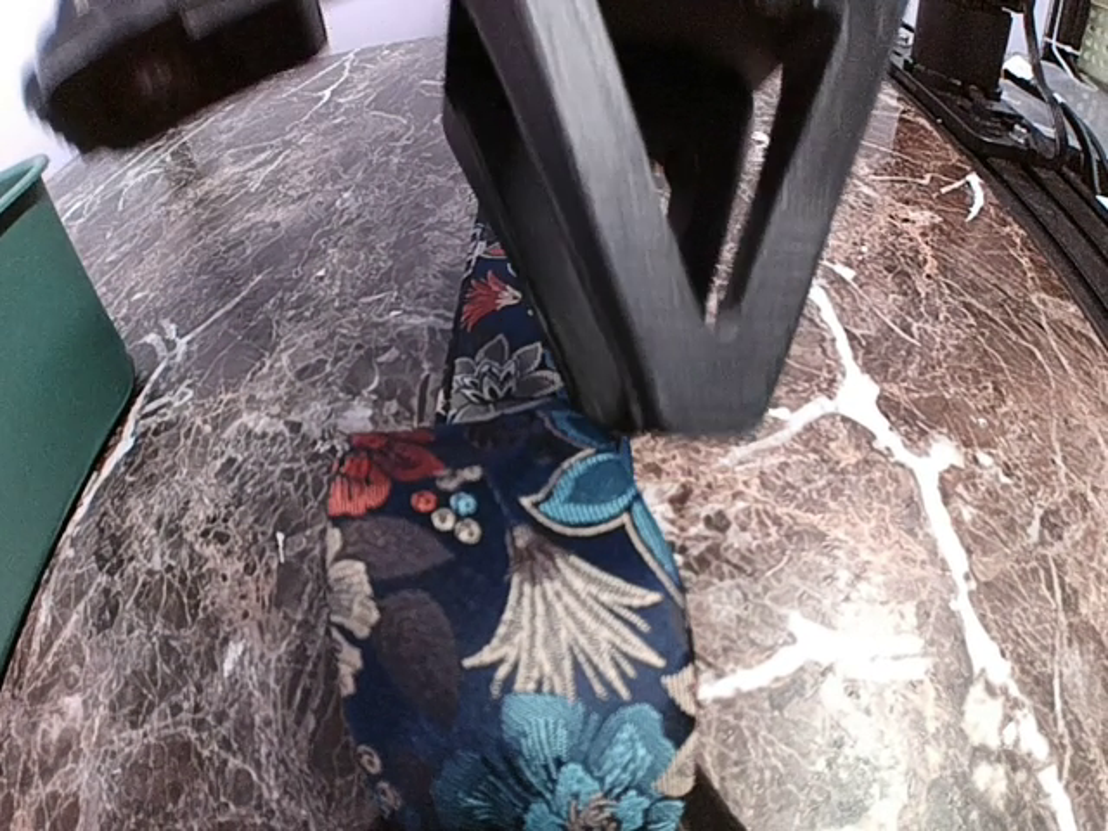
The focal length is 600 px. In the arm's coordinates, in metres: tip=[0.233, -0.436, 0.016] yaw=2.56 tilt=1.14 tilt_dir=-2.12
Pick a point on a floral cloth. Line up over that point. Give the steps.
Floral cloth: pixel (509, 631)
Going straight down, the gripper lands at: (553, 732)
Offset right in the picture: about -0.001 m
Offset up in the picture: about 0.001 m
Picture right, in the arm's axes = (cos(yaw), sin(yaw)) = (cos(2.56), sin(2.56)) = (-0.836, 0.549)
Picture up, in the arm's axes = (-sin(yaw), cos(yaw)) = (-0.549, -0.836)
Move = offset right * picture right + offset up * picture up = -0.001 * (-0.836, 0.549) + 0.001 * (-0.549, -0.836) = (0.000, -0.001) m
New position = tip + move = (0.233, -0.436) + (0.000, -0.001) = (0.233, -0.437) m
Length of the move = sqrt(0.000^2 + (-0.001)^2) = 0.001 m
Already lined up (within 0.02 m)? 0.001 < 0.02, so yes
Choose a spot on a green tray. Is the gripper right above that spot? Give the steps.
Green tray: pixel (66, 376)
Going straight down, the gripper lands at: (553, 732)
Offset right in the picture: about -0.139 m
Offset up in the picture: about 0.080 m
Picture right, in the arm's axes = (cos(yaw), sin(yaw)) = (cos(2.56), sin(2.56)) = (-0.836, 0.549)
Picture up, in the arm's axes = (-sin(yaw), cos(yaw)) = (-0.549, -0.836)
Move = offset right * picture right + offset up * picture up = -0.139 * (-0.836, 0.549) + 0.080 * (-0.549, -0.836) = (0.072, -0.143) m
New position = tip + move = (0.233, -0.436) + (0.072, -0.143) = (0.305, -0.579) m
Length of the move = sqrt(0.072^2 + (-0.143)^2) = 0.160 m
Lined up (within 0.02 m)? 0.160 >= 0.02, so no
